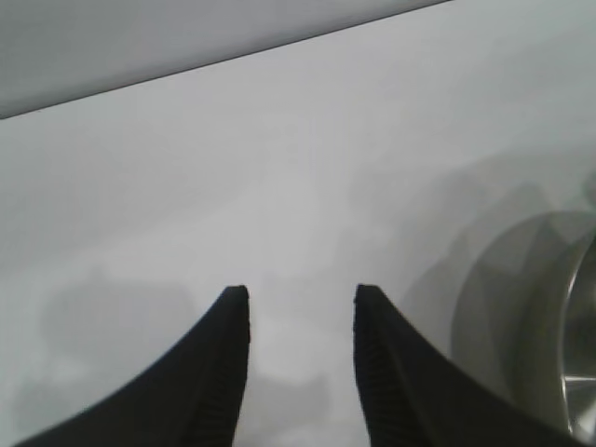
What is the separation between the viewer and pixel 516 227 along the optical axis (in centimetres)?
34.0

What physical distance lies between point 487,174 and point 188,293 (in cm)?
22.4

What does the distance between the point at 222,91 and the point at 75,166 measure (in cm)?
10.5

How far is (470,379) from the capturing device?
8.3cm

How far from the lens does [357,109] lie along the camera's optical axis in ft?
1.139

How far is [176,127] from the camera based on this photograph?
0.317m

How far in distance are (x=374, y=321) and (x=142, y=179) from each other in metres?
0.236

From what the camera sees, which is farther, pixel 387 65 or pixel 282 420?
pixel 387 65

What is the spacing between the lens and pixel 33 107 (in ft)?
1.035

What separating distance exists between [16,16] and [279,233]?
0.186m

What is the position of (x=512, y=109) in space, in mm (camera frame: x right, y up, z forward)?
(160, 77, 372)

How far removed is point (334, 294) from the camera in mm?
303

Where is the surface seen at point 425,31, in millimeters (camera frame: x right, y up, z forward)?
(95, 141, 381)

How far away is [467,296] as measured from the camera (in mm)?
318

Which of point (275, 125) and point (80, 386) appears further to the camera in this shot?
point (275, 125)

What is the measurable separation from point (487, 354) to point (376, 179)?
133mm

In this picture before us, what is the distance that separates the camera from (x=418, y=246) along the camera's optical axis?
323 mm

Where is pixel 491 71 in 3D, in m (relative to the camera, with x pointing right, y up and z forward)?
(0.147, 0.109, 0.381)

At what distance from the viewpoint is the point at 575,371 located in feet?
0.980

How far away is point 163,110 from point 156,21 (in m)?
0.054

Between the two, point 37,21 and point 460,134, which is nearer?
point 37,21
